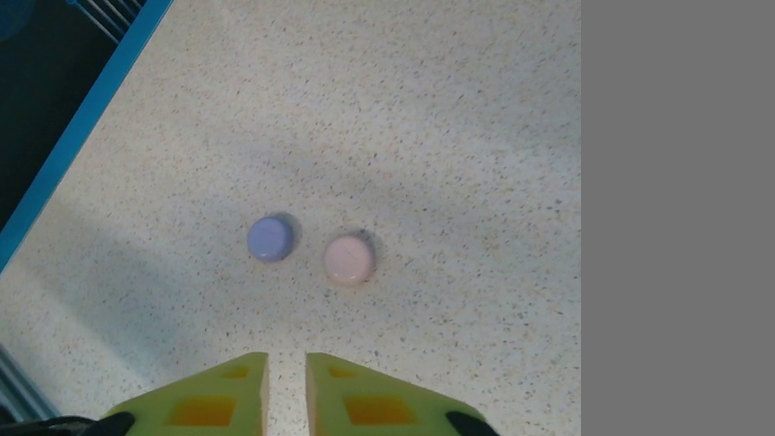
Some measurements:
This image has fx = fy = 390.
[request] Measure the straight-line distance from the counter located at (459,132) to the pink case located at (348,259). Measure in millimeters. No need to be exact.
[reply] 170
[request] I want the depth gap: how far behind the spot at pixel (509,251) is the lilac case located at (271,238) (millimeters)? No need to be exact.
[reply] 64
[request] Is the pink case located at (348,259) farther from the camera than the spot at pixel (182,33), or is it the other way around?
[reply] spot at pixel (182,33)
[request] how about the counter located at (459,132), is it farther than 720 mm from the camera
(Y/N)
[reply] N
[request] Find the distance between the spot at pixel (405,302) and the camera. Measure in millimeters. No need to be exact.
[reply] 359
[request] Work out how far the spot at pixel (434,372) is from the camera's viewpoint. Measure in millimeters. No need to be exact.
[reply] 332
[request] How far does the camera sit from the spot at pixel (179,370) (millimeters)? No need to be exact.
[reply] 416
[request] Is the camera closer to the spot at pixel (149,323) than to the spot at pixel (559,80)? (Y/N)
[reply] N
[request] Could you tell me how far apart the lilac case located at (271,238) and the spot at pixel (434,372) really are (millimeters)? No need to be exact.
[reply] 197
